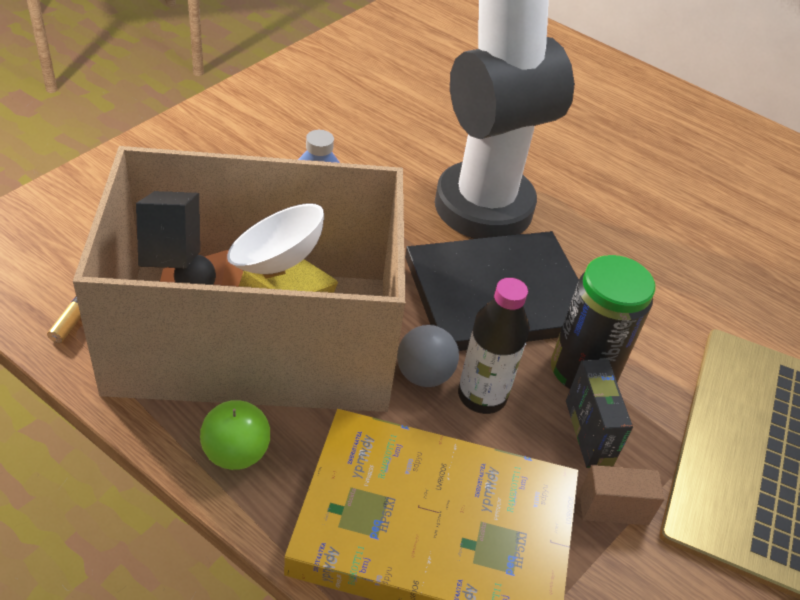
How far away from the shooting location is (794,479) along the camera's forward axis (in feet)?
3.024

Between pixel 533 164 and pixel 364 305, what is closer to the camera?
pixel 364 305

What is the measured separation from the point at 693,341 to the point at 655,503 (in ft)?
0.911

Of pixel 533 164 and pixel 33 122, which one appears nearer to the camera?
pixel 533 164

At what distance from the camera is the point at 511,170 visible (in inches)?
43.23

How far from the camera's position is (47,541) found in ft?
4.764

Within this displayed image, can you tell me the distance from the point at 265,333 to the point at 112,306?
0.142m

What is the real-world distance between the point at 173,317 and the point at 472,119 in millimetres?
432

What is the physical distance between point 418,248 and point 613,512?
0.400 m

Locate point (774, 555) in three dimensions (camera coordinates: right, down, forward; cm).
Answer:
(36.2, 24.7, 85.8)

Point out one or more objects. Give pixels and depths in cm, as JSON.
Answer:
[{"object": "bottle", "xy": [495, 349], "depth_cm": 87.8}, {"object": "ball", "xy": [428, 356], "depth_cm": 92.4}]

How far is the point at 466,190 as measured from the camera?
113.8 centimetres

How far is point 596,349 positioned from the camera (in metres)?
0.926

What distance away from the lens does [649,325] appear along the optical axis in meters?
1.072

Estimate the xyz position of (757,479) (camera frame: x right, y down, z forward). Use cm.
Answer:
(37.0, 18.6, 91.8)

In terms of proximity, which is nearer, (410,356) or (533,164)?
(410,356)

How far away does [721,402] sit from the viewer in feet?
3.230

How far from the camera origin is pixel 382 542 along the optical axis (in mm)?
799
